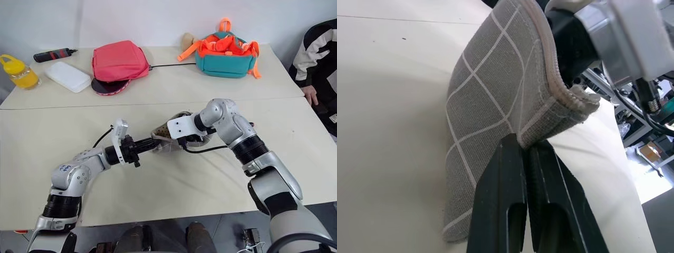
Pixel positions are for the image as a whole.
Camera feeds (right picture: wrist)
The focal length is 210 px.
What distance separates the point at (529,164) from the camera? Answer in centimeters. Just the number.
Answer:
7.1
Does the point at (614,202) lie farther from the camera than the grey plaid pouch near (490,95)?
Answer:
yes
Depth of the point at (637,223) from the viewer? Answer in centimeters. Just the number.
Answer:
27.7
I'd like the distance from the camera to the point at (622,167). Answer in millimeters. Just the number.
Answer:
378
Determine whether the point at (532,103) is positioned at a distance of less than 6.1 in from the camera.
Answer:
yes
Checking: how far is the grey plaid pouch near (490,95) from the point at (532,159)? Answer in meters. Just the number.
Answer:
0.072
